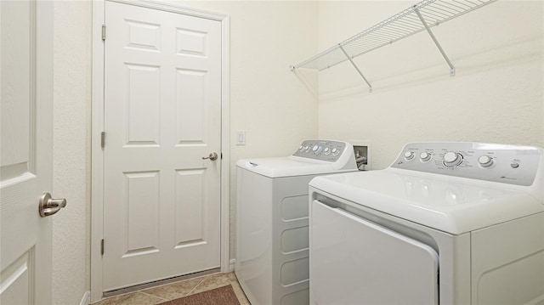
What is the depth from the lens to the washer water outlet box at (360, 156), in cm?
180.0
